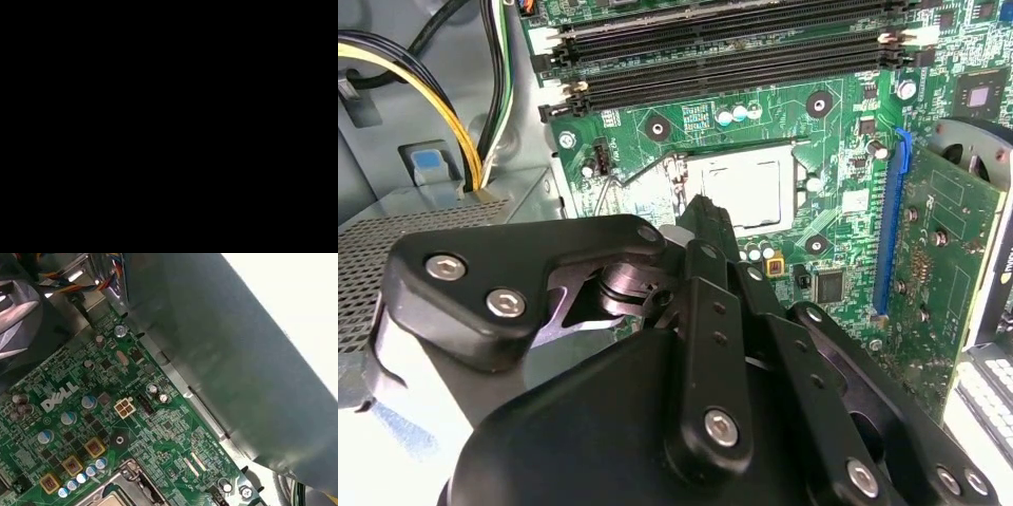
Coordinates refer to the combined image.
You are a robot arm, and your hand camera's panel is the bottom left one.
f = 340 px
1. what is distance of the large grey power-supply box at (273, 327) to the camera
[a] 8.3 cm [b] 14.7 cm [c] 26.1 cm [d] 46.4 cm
a
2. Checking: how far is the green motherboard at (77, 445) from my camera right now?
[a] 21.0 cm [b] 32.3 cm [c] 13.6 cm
a
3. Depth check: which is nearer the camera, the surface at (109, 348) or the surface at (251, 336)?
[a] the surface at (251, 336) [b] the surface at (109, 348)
a
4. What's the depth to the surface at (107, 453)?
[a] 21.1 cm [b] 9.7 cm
a
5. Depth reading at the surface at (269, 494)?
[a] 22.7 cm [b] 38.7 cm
a
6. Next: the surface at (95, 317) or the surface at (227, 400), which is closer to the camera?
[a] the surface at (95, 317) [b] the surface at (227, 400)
b
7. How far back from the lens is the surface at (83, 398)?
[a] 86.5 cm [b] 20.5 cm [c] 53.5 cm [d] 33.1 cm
b
